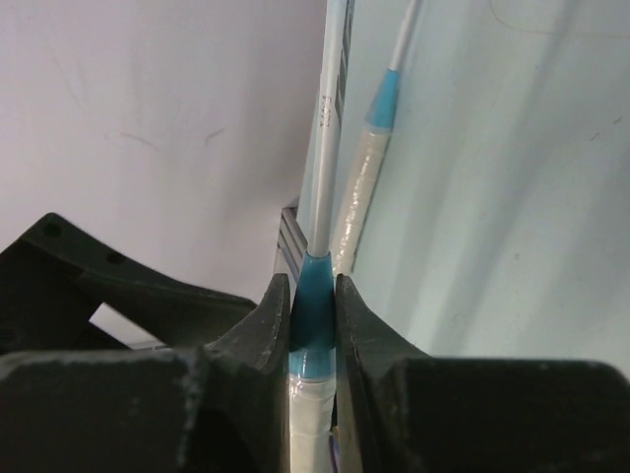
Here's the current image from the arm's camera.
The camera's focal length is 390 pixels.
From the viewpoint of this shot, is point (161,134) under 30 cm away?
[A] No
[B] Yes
A
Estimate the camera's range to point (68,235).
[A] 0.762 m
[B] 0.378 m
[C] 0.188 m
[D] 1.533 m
C
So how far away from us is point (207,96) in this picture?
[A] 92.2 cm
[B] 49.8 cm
B
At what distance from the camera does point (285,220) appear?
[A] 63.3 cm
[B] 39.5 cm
A
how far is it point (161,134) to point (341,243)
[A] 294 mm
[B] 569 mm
A
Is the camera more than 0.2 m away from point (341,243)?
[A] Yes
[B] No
A
